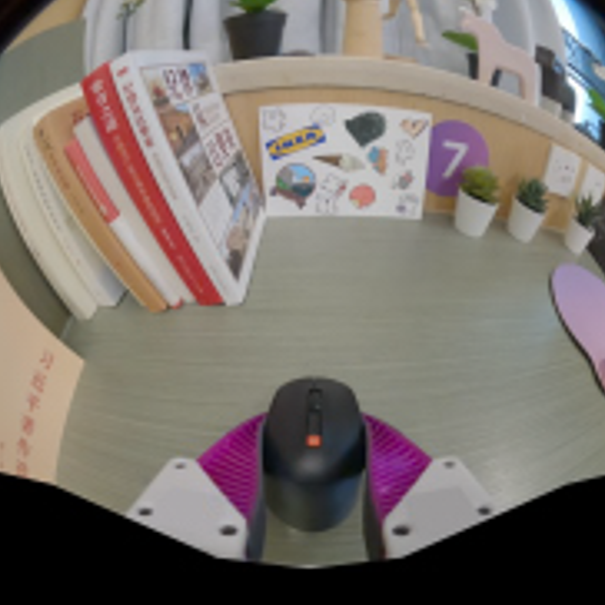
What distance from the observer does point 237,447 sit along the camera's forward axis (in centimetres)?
11.3

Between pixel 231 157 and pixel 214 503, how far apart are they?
0.309 metres

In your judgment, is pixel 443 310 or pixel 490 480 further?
pixel 443 310

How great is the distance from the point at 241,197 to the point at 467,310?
10.46 inches

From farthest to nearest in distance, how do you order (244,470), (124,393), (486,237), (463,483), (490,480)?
(486,237) > (124,393) > (490,480) > (244,470) > (463,483)

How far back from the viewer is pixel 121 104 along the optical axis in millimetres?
127

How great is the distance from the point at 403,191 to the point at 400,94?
131mm

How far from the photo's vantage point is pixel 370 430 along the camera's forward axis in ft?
0.411

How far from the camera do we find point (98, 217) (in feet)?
0.622

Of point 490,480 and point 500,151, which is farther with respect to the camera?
point 500,151

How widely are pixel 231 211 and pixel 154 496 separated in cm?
25.3

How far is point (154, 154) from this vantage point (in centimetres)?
16.0

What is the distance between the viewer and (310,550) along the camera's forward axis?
0.448 ft

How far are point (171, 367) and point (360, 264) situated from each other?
218 millimetres

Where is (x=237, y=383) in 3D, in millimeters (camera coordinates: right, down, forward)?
(-52, 65, 223)

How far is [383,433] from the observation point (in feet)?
0.403

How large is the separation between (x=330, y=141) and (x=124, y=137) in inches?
9.42

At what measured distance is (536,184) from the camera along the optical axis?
11.11 inches

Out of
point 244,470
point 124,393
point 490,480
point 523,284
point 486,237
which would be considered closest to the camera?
point 244,470

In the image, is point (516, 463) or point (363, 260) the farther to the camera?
point (363, 260)

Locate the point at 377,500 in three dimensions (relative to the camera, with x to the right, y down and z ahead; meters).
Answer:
(0.024, 0.064, 0.076)

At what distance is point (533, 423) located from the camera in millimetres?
173

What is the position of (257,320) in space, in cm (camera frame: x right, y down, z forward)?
(-4.1, 1.7, 26.5)
